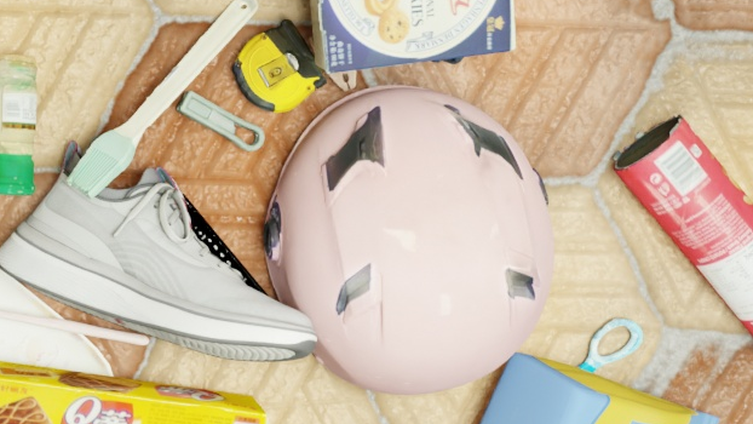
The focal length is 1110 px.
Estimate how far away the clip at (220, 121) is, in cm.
91.2
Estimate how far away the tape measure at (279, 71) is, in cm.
89.9
